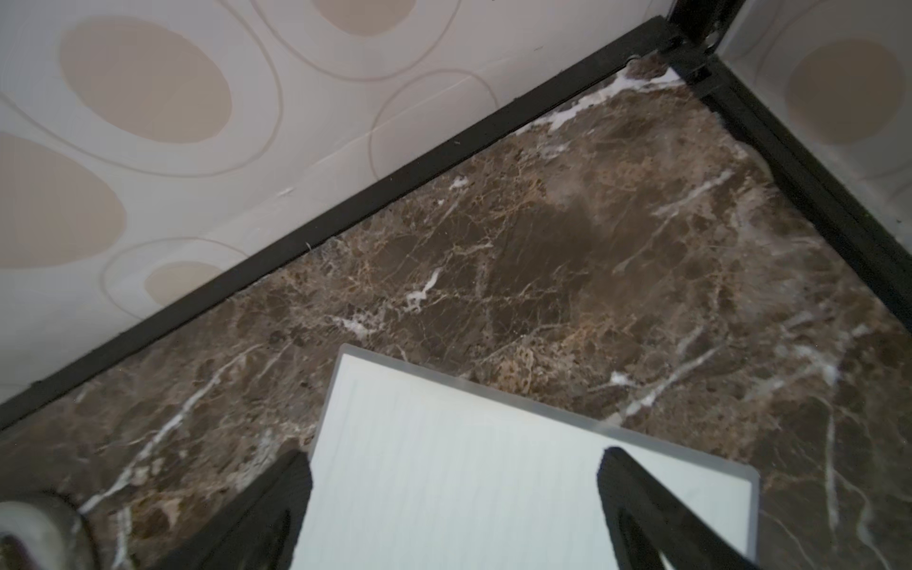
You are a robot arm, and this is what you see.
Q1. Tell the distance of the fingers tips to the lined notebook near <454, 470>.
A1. Roughly 8.1 centimeters.

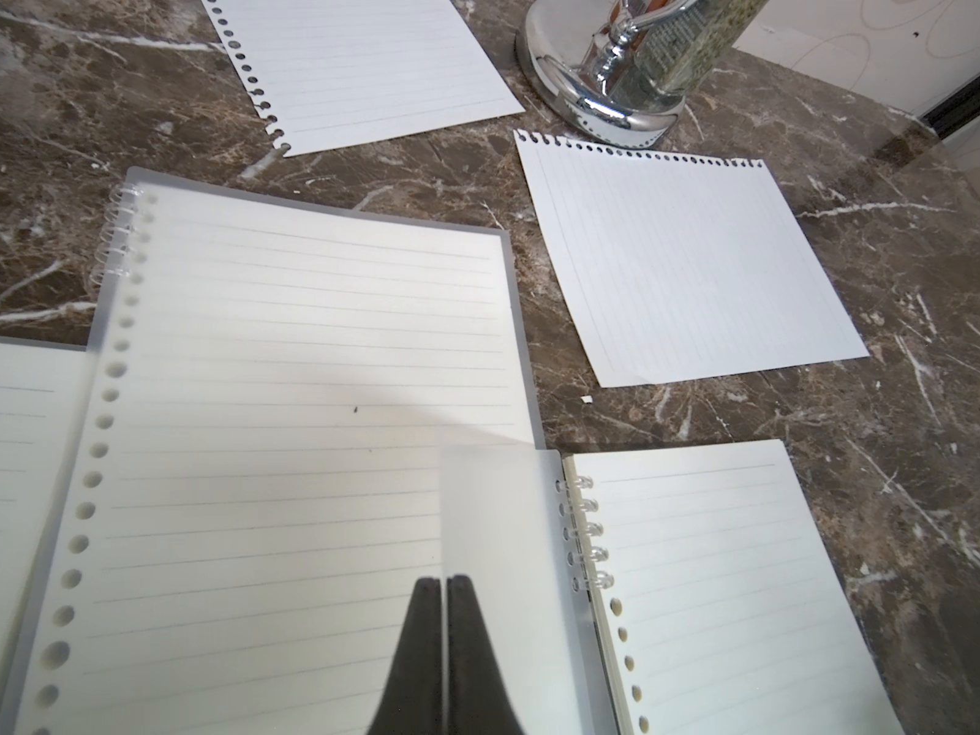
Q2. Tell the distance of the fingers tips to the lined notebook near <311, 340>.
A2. Roughly 12.1 centimeters.

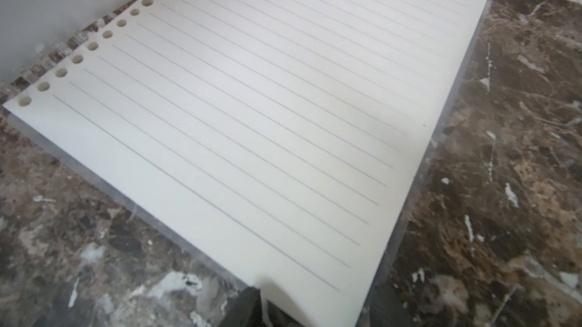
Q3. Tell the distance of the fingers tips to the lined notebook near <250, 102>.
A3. Roughly 8.6 centimeters.

